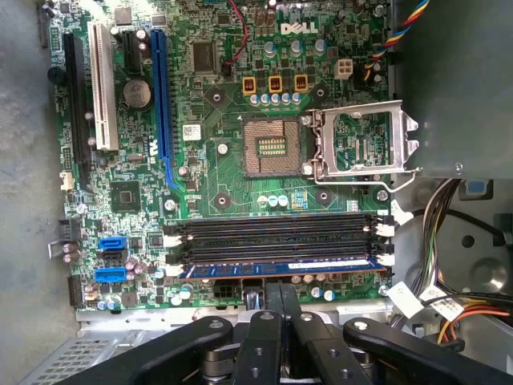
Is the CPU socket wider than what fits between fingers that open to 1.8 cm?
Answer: yes
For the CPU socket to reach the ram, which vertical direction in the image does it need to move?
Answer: down
